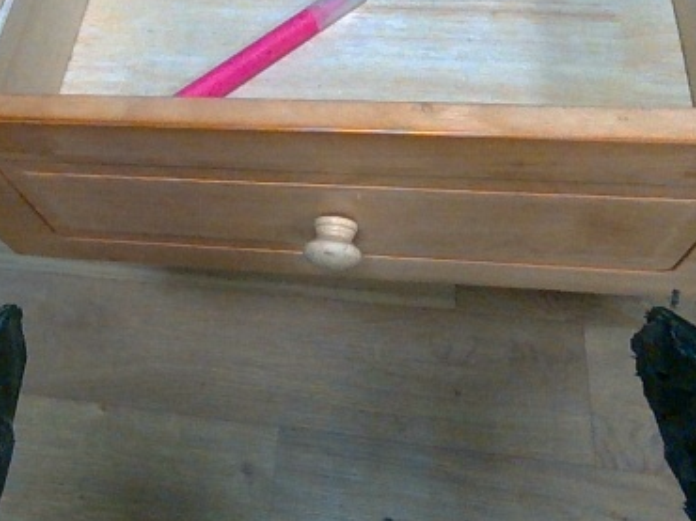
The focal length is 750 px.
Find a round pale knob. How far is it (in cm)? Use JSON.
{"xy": [333, 252], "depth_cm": 30.8}
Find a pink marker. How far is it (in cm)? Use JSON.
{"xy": [245, 64], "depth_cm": 40.1}
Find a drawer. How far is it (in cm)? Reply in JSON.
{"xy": [617, 172], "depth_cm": 26.0}
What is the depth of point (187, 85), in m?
0.407
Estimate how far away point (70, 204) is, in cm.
34.1
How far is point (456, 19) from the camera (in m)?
0.406
